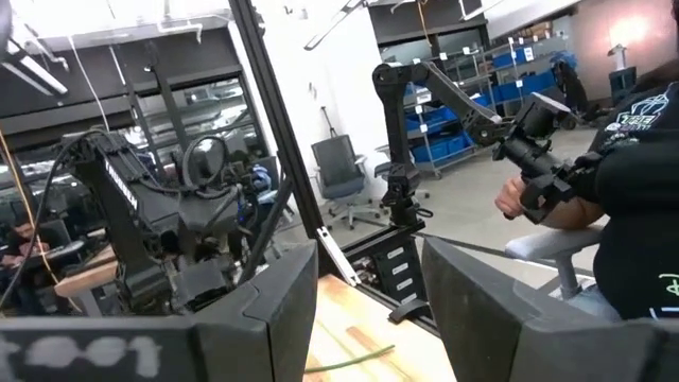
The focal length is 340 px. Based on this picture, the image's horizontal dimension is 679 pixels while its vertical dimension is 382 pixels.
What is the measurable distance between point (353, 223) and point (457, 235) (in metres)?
1.404

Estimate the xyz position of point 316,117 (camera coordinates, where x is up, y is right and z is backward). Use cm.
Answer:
(101.1, -32.8, -451.7)

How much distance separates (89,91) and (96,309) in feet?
10.393

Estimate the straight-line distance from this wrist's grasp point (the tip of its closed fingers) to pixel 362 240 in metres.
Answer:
0.765

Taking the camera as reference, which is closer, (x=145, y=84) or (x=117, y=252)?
(x=117, y=252)

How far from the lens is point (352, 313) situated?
58.8 cm

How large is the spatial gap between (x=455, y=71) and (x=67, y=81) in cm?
498.5

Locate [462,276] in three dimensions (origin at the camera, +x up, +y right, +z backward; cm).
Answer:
(-1.9, 2.8, -7.8)

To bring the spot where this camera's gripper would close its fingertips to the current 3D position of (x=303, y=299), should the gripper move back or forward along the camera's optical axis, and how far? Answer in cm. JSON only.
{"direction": "back", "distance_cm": 2.9}

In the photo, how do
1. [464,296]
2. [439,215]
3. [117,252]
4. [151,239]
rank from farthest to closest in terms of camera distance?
[439,215] > [117,252] > [151,239] > [464,296]

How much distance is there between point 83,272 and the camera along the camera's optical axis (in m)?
1.727

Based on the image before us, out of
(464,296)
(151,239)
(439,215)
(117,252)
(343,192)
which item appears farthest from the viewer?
(343,192)

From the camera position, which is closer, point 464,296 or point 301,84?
point 464,296

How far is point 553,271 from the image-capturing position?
6.720 ft

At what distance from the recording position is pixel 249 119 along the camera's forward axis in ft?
15.540

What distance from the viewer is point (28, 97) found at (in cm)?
349.1

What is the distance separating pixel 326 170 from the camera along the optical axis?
4041mm

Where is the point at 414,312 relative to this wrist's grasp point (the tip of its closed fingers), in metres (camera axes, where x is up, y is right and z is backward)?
(-0.162, 0.101, -0.414)

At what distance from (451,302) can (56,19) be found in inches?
190.03

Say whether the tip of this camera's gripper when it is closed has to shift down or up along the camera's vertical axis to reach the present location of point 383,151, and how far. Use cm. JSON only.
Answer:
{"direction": "up", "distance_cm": 56.0}

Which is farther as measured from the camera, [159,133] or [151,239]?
[159,133]

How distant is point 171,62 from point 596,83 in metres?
5.582

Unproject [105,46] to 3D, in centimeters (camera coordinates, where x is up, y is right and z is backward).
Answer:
(169.8, -270.7, -389.3)

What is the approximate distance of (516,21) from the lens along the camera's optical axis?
16.254 ft

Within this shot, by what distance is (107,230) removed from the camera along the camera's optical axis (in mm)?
594

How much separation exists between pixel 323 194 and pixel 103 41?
304.2 centimetres

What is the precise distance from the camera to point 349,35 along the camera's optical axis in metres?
4.347
